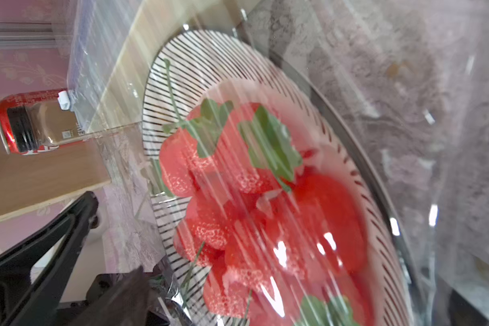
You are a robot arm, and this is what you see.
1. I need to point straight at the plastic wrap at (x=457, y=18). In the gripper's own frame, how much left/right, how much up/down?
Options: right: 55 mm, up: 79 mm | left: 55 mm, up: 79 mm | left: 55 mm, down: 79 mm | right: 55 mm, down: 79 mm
right: 55 mm, up: 79 mm
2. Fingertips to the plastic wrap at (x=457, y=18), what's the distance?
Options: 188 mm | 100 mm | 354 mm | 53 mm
100 mm
